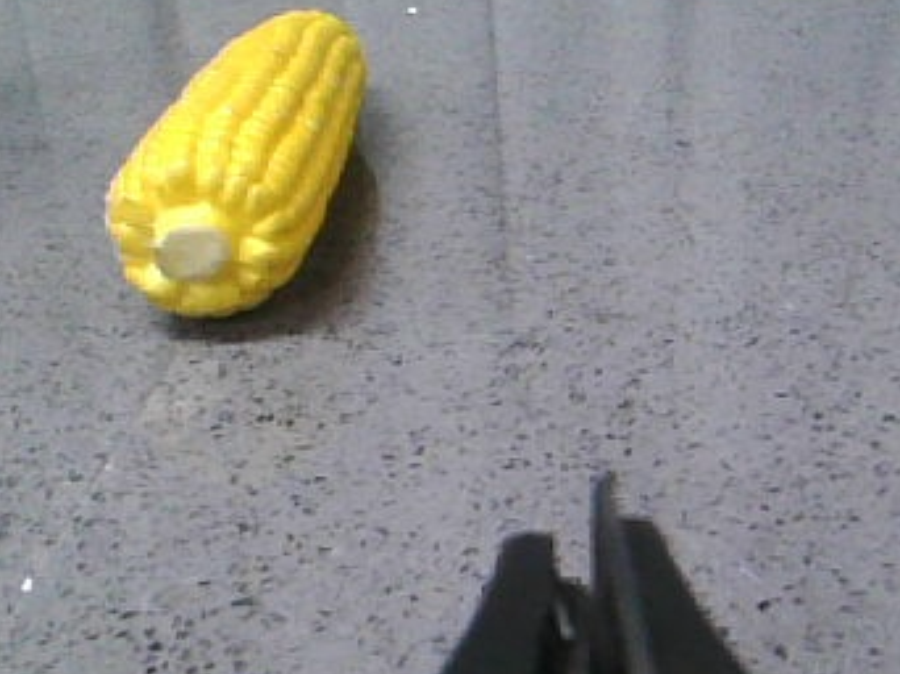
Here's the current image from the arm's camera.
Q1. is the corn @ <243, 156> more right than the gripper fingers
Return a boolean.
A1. false

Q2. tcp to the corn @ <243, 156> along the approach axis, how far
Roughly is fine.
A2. Roughly 20cm ahead of the tips.

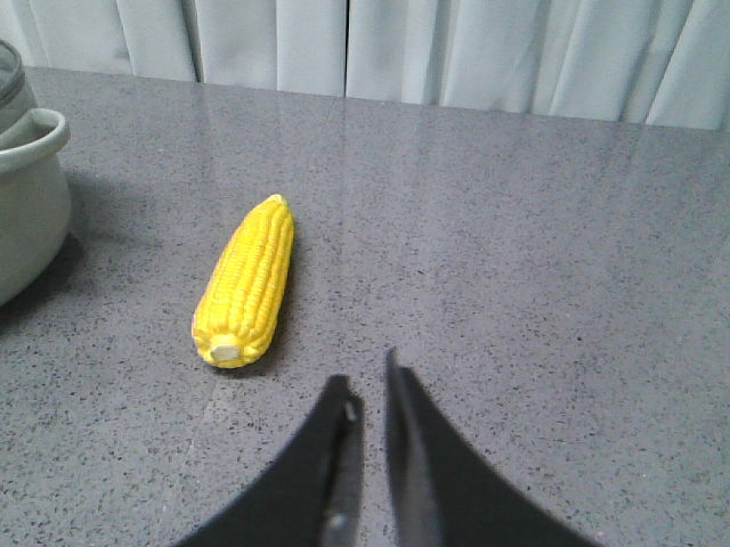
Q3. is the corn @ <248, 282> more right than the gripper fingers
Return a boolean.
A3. false

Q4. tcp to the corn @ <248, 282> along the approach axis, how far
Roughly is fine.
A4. Roughly 23cm ahead of the tips.

